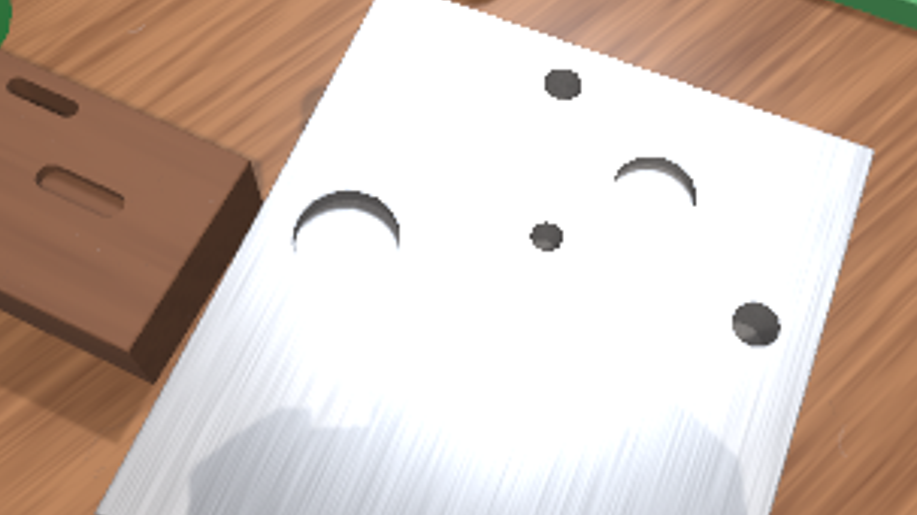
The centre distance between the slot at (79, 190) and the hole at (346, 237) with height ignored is 0.073 m.
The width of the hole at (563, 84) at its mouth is 0.010 m.
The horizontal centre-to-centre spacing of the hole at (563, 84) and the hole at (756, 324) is 0.080 m.
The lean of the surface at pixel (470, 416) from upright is 90 degrees.
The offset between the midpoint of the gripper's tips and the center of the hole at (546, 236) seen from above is 0.102 m.
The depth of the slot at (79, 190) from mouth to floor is 0.004 m.
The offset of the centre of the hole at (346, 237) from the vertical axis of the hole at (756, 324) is 0.100 m.
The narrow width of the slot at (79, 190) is 0.008 m.
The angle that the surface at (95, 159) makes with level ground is 1 degree.
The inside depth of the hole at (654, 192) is 0.004 m.
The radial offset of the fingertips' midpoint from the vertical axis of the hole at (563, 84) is 0.147 m.
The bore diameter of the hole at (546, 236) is 0.008 m.
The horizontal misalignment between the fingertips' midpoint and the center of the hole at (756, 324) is 0.101 m.
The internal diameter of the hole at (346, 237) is 0.027 m.
